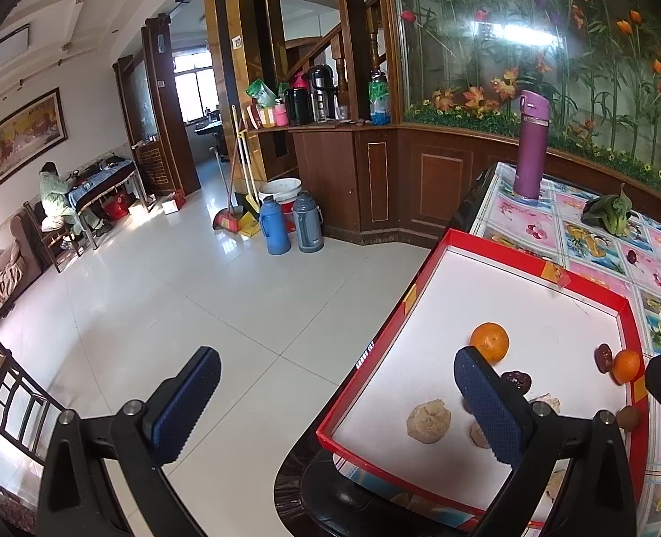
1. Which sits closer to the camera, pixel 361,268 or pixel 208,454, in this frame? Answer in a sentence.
Pixel 208,454 is closer to the camera.
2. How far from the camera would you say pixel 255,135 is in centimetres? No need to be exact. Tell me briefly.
174cm, roughly.
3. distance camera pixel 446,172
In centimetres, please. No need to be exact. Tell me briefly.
130cm from the camera.
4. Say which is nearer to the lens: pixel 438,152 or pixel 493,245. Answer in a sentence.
Pixel 493,245 is closest.
